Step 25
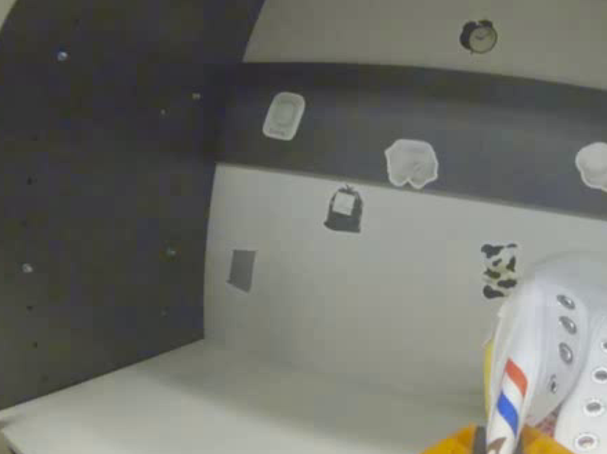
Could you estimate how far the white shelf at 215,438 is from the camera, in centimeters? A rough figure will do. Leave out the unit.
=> 29
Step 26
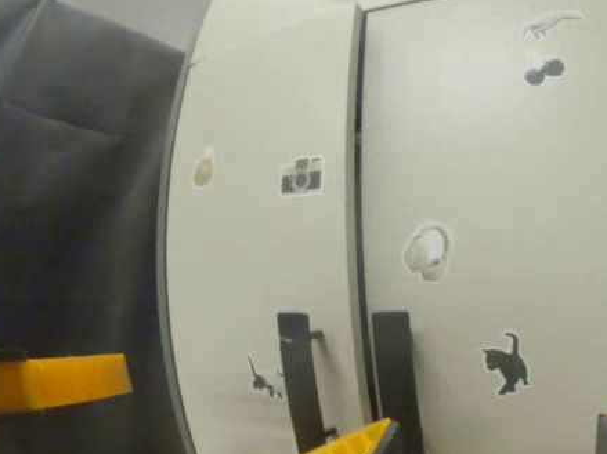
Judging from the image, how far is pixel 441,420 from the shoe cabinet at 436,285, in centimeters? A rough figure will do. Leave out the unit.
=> 13
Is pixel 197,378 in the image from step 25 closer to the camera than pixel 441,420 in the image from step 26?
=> No
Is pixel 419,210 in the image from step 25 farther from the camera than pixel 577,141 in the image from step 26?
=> Yes
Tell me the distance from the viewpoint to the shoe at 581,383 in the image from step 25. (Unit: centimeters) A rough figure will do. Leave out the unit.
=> 13
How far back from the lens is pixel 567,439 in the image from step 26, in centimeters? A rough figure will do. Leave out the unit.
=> 26
